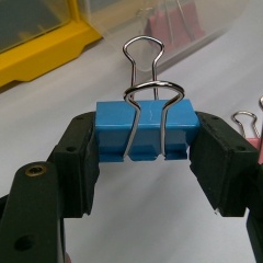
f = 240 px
A straight line from the blue binder clip seen at column 146, row 131 to the spot at column 31, row 228 would be 50 mm long.
The blue binder clip seen at column 146, row 131 appears at a camera distance of 87 mm.
In this image, the depth of the spot at column 234, row 24 is roughly 237 mm.
